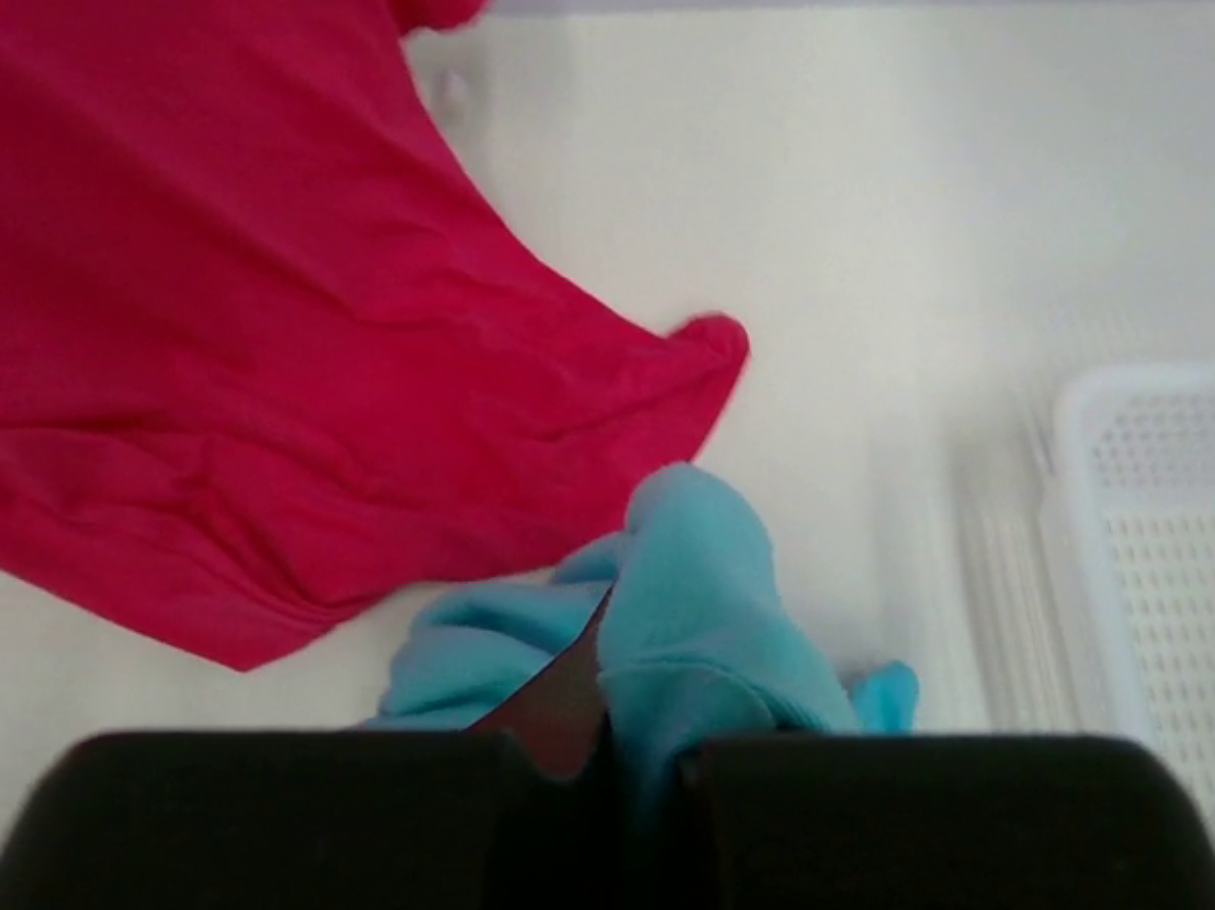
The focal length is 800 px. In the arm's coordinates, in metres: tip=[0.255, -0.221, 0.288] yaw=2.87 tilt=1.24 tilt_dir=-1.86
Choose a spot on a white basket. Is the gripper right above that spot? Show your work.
White basket: pixel (1177, 500)
Where the gripper would land: (627, 733)
Offset right in the picture ≈ 0.323 m
Offset up in the picture ≈ 0.136 m
Picture right, in the arm's axes = (cos(yaw), sin(yaw)) = (cos(2.87), sin(2.87)) = (-0.963, 0.268)
Picture up, in the arm's axes = (-sin(yaw), cos(yaw)) = (-0.268, -0.963)
Move = offset right × picture right + offset up × picture up = 0.323 × (-0.963, 0.268) + 0.136 × (-0.268, -0.963) = (-0.347, -0.044) m
Goal = tip + move = (0.255, -0.221) + (-0.347, -0.044) = (-0.092, -0.265) m
Length of the move = √((-0.347)² + (-0.044)²) = 0.350 m
Lined up (within 0.02 m)? 0.350 ≥ 0.02, so no
